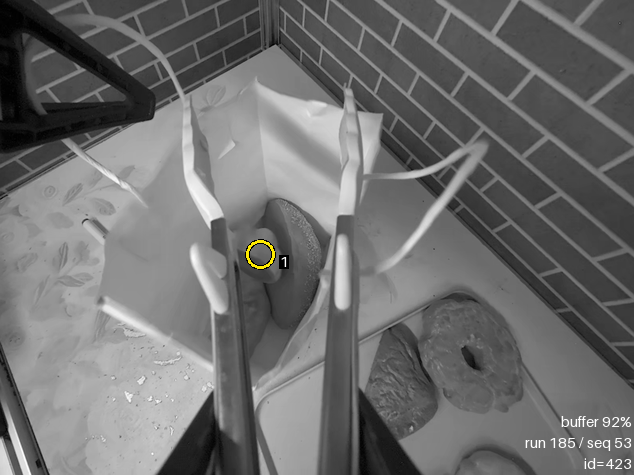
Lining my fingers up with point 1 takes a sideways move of 2.1 centimetres to the left.
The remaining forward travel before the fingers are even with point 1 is 21.0 centimetres.
